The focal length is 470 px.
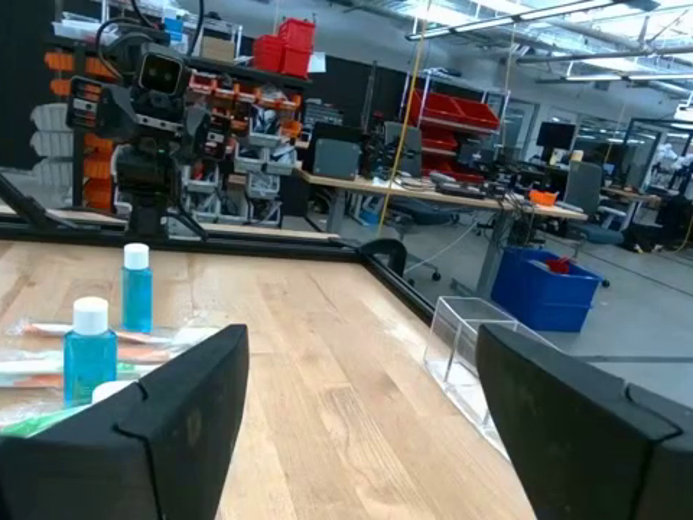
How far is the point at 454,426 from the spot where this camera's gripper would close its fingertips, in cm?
34.7

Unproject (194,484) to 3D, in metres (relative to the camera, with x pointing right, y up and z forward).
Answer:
(-0.024, -0.035, 0.071)

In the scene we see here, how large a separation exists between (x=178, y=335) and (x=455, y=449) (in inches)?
11.32

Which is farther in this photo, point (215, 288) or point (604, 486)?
point (215, 288)

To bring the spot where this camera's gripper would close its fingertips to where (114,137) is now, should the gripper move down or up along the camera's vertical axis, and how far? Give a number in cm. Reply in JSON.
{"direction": "up", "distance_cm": 15.2}

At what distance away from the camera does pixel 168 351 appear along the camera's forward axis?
43.6 centimetres

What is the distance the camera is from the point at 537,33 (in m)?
5.309

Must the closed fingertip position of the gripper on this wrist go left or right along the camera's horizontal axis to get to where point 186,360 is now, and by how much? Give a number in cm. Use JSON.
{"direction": "left", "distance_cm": 3.2}

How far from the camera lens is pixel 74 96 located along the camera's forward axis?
19.23 inches

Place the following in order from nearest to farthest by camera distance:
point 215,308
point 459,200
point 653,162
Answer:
point 215,308
point 459,200
point 653,162

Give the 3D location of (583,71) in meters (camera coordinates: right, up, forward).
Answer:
(2.688, 2.142, 5.455)

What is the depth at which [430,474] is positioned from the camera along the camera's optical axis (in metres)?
0.353

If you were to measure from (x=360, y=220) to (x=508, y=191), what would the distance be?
1.824 m

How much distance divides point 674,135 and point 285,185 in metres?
5.034

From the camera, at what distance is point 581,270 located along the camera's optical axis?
322.4 centimetres

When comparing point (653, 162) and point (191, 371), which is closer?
point (191, 371)

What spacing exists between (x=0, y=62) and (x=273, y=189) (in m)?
2.936

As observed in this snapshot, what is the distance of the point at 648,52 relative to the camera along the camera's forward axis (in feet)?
17.127

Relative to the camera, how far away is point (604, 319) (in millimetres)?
3466

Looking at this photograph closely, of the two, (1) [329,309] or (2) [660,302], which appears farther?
(2) [660,302]

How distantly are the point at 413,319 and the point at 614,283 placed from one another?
4.520m

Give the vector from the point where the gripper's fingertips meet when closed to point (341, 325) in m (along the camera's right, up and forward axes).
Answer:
(-0.011, -0.062, 0.467)

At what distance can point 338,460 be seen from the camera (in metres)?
0.347

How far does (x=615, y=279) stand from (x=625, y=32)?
2763 millimetres

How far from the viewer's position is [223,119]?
577 mm

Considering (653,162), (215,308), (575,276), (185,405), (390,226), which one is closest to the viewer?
(185,405)

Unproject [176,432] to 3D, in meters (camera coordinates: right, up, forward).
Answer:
(-0.024, -0.024, 0.064)
